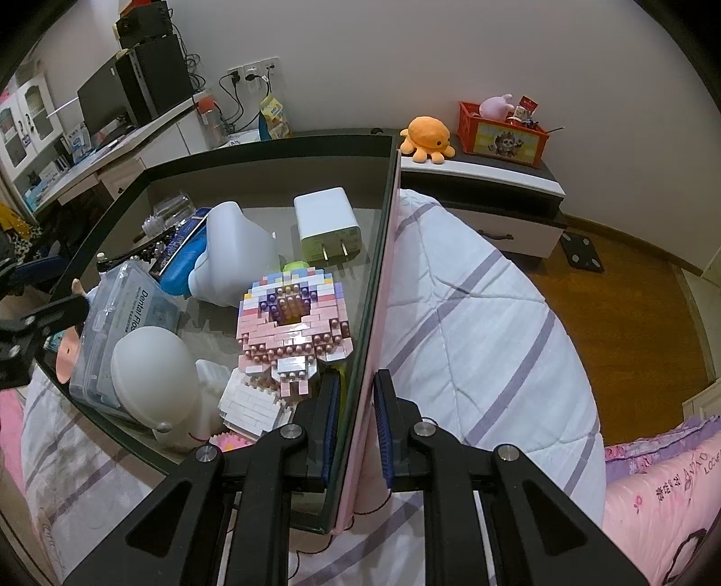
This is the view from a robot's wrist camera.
farther from camera: the spot at (424, 458) or the spot at (252, 422)? Answer in a sentence.
Given the spot at (424, 458) and the spot at (252, 422), the farther one from the lens is the spot at (252, 422).
farther from camera: the spot at (307, 396) or the spot at (276, 451)? Answer in a sentence.
Given the spot at (307, 396) and the spot at (276, 451), the farther one from the lens is the spot at (307, 396).
farther from camera: the spot at (167, 266) or the spot at (570, 274)? Answer in a sentence.
Given the spot at (167, 266) and the spot at (570, 274), the farther one from the lens is the spot at (570, 274).
Report the point-to-point distance between the spot at (307, 396) and the spot at (424, 458). Answer in a sentence.
A string stretched from the spot at (307, 396) to the spot at (424, 458) would measure 5.5 centimeters.
Report the depth value at the spot at (426, 287). Answer in a sentence.
In camera coordinates, the spot at (426, 287) has a depth of 16.8 centimeters.
How far apart are the spot at (276, 451) and the spot at (167, 266) in real space, point to point? Answer in a sentence.
The spot at (276, 451) and the spot at (167, 266) are 18.2 centimeters apart.
Kindly provide the distance between the spot at (252, 422) and the spot at (426, 287). Answer in a sentence.
The estimated distance from the spot at (426, 287) to the spot at (252, 422) is 12.4 centimeters.
